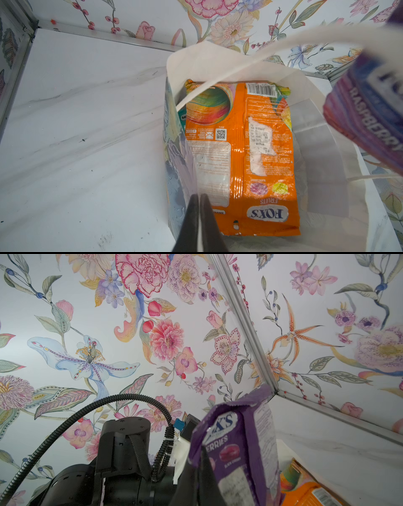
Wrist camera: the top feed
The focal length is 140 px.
- The orange packet located at (239,152) or the surface at (136,139), farther from camera?
- the surface at (136,139)
- How much distance separates the camera from the surface at (131,70)? No need to be exact.
- about 0.38 m
- Depth to the surface at (218,64), please. No need to be exact.
- about 0.15 m
- Say how much deeper the surface at (234,29) sits than the surface at (283,165). No need to be exact.
- about 0.32 m
- How far off is the surface at (155,214) from whoever took this picture? No need to be exact.
- about 0.30 m
- I'd like the distance from the camera to the surface at (99,160). No need to be exact.
- about 0.29 m
- How far is the surface at (234,29) away from the surface at (283,165)? No need to be exact.
- about 0.46 m
